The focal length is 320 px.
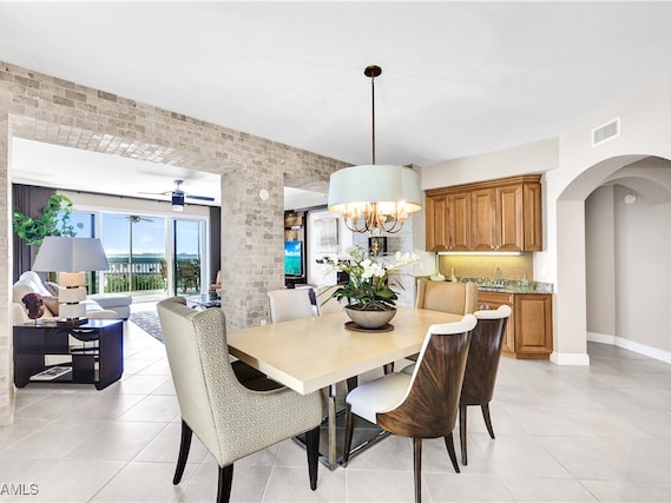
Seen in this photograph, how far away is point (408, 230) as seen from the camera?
513 cm

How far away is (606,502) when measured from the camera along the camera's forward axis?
1659 mm

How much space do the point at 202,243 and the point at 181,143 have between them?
6.28 m

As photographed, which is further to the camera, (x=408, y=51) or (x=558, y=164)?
(x=558, y=164)

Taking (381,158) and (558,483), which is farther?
(381,158)

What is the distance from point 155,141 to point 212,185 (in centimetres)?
341

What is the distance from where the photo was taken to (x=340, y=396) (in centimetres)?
228

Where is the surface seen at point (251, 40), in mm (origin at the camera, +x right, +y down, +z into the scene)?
(-556, -1398, 2131)

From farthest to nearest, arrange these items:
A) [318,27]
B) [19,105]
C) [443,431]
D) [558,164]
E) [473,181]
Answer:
[473,181]
[558,164]
[19,105]
[318,27]
[443,431]

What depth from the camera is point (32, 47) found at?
2.21 m

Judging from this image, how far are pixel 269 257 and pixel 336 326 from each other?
1887mm

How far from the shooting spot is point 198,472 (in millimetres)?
1882

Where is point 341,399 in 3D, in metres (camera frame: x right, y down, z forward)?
(0.04, 1.05, 2.27)

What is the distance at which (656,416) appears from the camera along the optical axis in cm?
254

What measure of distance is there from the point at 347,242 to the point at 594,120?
5.33 metres

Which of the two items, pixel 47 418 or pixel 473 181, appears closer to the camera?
pixel 47 418

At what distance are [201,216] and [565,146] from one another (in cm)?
817

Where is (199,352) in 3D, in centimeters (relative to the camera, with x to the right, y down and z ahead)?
(-57, 42, 134)

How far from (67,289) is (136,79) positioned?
85.7 inches

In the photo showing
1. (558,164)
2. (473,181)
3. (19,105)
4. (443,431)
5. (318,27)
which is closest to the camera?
(443,431)

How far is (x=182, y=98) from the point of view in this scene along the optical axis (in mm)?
2919

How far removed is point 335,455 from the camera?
76.0 inches

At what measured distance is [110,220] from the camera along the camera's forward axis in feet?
24.9
